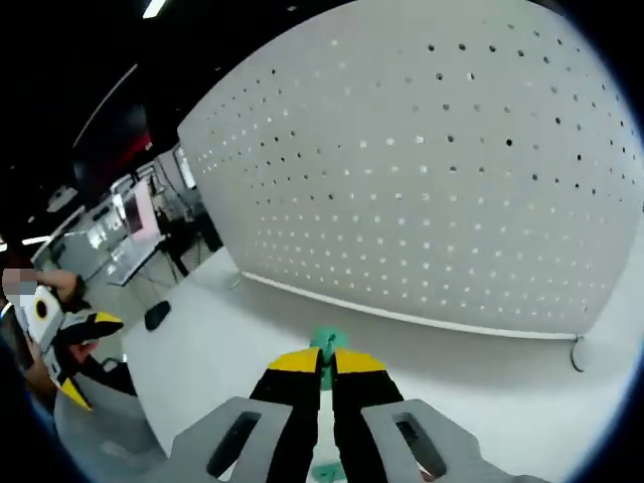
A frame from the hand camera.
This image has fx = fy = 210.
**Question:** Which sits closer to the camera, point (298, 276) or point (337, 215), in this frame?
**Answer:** It looks like point (337, 215) is nearer.

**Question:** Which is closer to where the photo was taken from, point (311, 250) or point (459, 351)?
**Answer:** Point (459, 351) is in front.

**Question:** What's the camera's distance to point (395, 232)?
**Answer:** Maybe 0.210m.

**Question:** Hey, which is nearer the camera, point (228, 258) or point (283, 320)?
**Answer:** Closer: point (283, 320)

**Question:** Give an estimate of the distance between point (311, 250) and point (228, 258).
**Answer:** Best guess: 0.394m.

